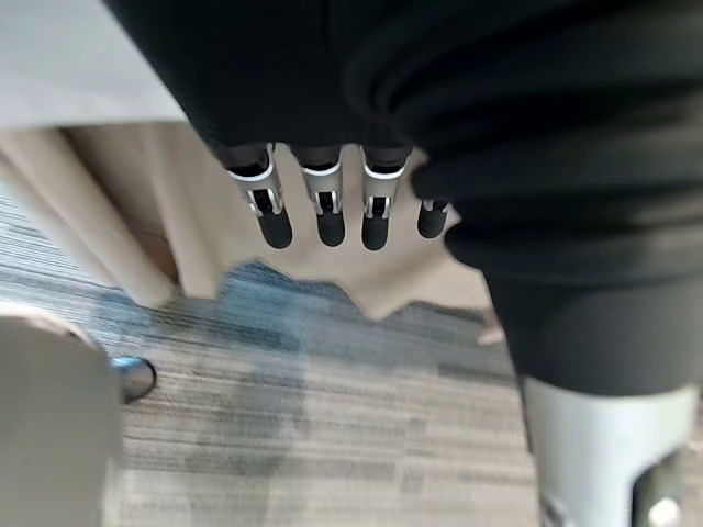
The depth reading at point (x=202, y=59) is 63 mm.
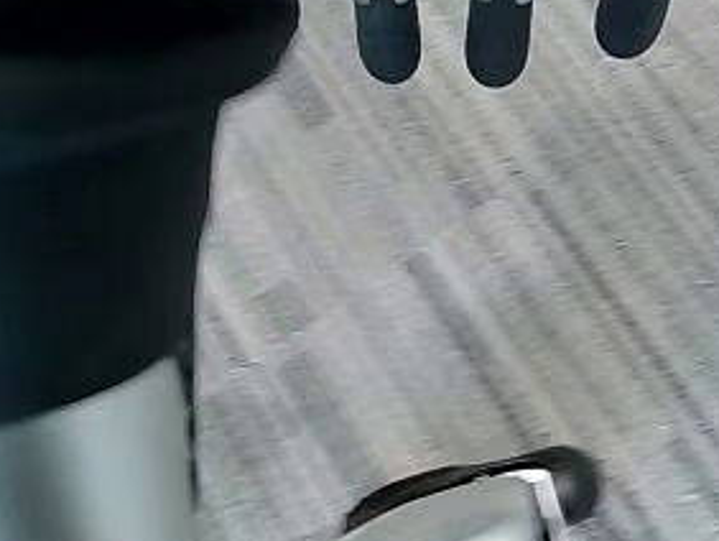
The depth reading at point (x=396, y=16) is 172 mm.
